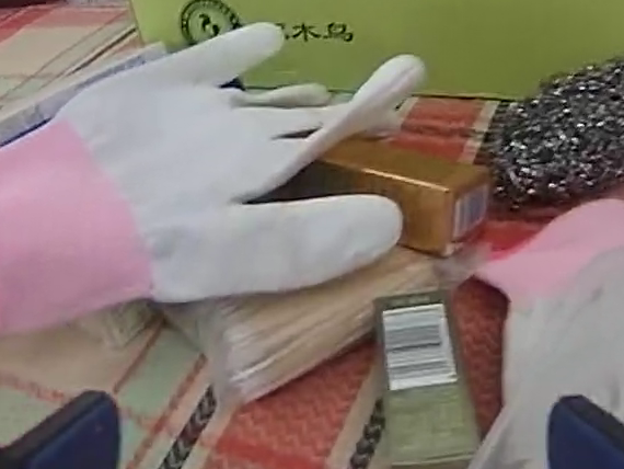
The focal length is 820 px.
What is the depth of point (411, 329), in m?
0.220
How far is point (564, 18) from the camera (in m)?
0.321
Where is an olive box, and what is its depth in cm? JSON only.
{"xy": [429, 390], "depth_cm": 20.2}
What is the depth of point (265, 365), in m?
0.231
